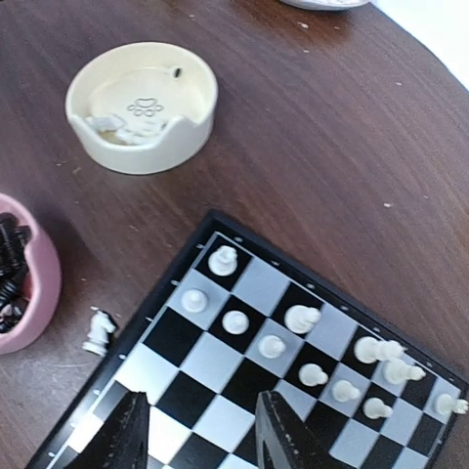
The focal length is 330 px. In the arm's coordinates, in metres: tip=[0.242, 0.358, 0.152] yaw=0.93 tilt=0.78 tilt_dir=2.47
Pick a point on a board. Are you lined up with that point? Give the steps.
Board: pixel (202, 375)
Going straight down, the gripper lands at: (196, 379)
Gap right in the picture ≈ 0.004 m
Gap up in the picture ≈ 0.003 m
Picture right, in the arm's axes = (cos(yaw), sin(yaw)) = (cos(0.93), sin(0.93)) = (0.598, 0.802)
Picture up, in the arm's axes = (-sin(yaw), cos(yaw)) = (-0.802, 0.598)
Move = gap right × picture right + gap up × picture up = 0.004 × (0.598, 0.802) + 0.003 × (-0.802, 0.598) = (0.000, 0.005) m
New position = tip + move = (0.242, 0.358) + (0.000, 0.005) = (0.242, 0.363) m
Distance to move = √(0.000² + 0.005²) = 0.005 m
Lined up (within 0.02 m)? 0.005 < 0.02, so yes
